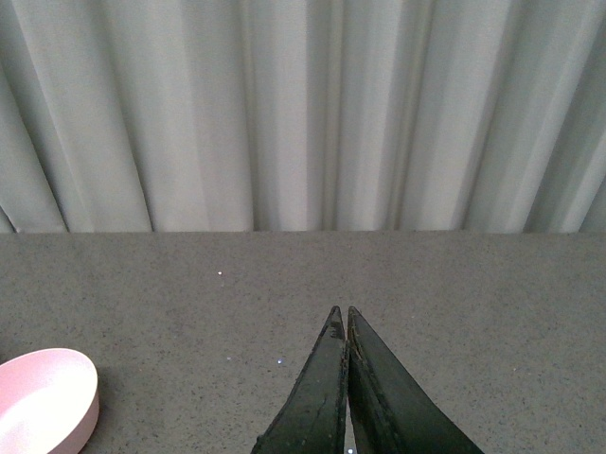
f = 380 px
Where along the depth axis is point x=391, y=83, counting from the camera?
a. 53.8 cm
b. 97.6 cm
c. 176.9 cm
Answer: a
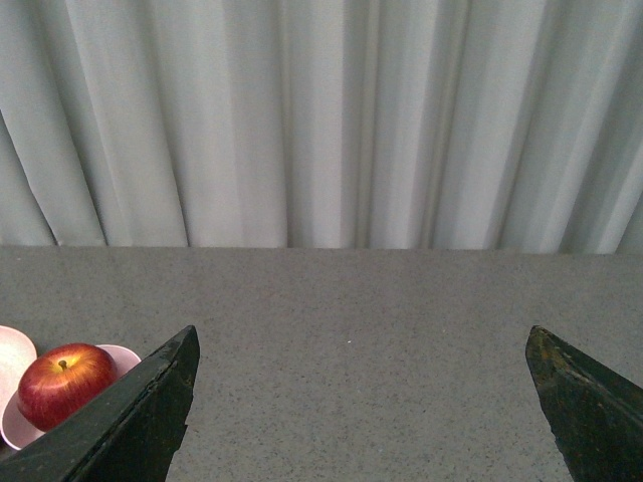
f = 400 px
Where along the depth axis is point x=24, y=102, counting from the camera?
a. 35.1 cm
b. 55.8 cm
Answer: b
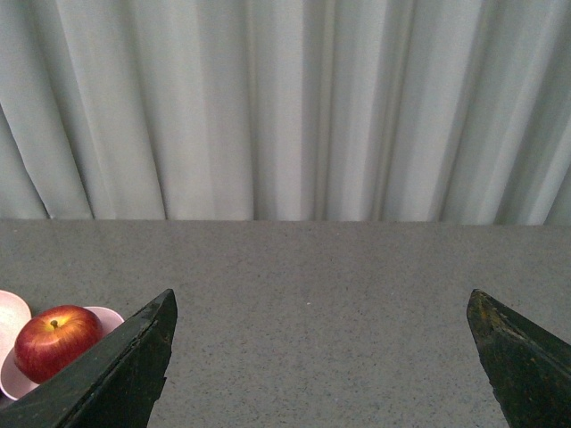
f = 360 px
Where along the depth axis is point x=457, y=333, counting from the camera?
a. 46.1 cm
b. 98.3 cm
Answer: a
